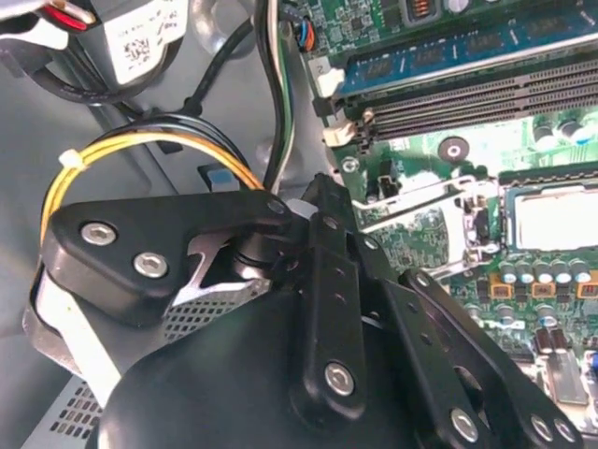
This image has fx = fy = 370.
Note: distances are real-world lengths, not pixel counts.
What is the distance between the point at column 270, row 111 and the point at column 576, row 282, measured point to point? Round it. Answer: That's roughly 0.16 meters.
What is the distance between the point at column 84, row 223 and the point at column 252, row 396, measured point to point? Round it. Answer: That's roughly 0.05 meters.
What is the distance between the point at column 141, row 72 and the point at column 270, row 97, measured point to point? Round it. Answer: That's roughly 0.10 meters.
